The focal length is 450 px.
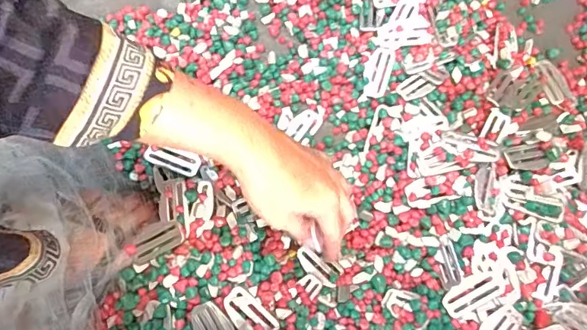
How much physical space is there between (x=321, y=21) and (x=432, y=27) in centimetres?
12.7

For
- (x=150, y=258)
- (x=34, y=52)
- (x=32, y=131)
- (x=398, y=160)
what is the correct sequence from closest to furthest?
(x=34, y=52) < (x=32, y=131) < (x=150, y=258) < (x=398, y=160)

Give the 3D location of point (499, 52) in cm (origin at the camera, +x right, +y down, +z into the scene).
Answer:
(23.8, -13.0, 52.3)

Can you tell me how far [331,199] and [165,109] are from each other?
0.140m

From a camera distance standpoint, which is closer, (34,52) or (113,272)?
(34,52)

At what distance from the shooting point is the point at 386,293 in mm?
461

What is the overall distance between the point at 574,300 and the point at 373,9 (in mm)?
375

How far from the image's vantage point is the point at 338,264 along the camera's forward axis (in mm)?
461

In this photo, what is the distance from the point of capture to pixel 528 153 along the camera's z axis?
46.3 centimetres

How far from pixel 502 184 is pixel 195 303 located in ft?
1.057

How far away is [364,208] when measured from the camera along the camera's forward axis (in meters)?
0.470

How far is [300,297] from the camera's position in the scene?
0.442 meters

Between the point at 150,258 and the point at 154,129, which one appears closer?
the point at 154,129

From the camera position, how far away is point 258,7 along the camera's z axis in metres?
0.536

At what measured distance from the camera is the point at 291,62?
518mm

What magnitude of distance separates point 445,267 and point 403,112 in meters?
0.168

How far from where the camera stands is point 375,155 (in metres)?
0.487

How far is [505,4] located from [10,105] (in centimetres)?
53.1

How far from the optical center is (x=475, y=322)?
0.447m

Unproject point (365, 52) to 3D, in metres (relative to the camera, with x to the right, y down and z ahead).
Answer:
(0.083, -0.129, 0.522)

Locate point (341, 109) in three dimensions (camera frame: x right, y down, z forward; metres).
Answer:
(0.054, -0.062, 0.510)

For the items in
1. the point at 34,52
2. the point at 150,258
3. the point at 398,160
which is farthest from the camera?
the point at 398,160

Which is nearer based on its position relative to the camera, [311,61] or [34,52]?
[34,52]
